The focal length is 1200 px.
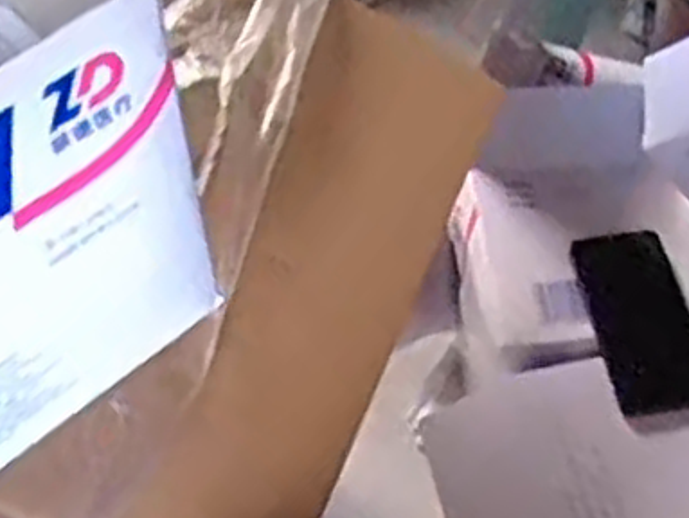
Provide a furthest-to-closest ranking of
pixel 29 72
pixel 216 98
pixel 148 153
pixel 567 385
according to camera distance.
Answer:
pixel 567 385 → pixel 216 98 → pixel 148 153 → pixel 29 72

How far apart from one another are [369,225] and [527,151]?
1.217 feet

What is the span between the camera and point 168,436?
0.565m

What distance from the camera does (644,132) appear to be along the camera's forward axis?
985 mm

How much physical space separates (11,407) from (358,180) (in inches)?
10.99

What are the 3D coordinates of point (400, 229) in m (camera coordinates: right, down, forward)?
(0.033, -0.018, 0.710)

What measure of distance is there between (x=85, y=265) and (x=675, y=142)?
642 mm

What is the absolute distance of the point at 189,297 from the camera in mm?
538

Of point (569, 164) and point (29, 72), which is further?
point (569, 164)

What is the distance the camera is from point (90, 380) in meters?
0.509

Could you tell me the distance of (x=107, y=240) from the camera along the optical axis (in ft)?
1.552

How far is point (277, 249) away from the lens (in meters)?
0.638

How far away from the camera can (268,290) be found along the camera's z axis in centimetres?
63.2

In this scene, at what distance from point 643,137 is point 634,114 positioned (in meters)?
0.021

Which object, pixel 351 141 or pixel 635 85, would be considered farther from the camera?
pixel 635 85

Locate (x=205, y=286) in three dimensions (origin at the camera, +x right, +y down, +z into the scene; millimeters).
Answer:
(-62, 13, 543)

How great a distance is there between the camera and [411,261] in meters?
0.707

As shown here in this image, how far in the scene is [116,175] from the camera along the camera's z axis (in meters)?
0.460

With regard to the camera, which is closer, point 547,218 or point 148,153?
point 148,153

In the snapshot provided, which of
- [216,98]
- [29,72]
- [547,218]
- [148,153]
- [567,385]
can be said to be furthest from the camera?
[547,218]

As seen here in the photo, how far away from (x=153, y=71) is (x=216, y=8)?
278 mm

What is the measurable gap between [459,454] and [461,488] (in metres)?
0.027

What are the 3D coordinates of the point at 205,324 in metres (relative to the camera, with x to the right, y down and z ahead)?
(-0.068, 0.032, 0.593)
